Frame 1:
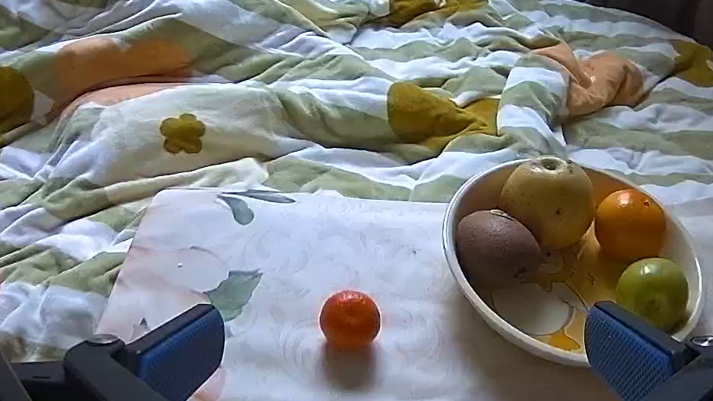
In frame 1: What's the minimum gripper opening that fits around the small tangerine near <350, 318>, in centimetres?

Around 4 cm.

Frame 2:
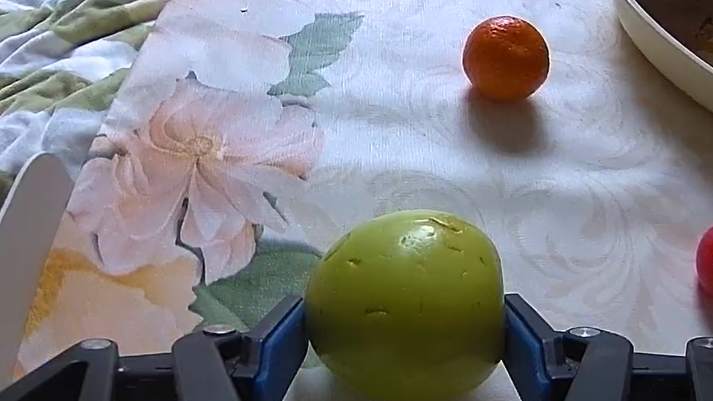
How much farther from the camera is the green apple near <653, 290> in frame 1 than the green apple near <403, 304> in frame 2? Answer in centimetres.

22 cm.

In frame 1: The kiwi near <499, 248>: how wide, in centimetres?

Around 5 cm.

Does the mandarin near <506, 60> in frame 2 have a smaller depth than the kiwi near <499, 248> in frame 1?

Yes.

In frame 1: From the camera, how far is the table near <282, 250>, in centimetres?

Around 41 cm.

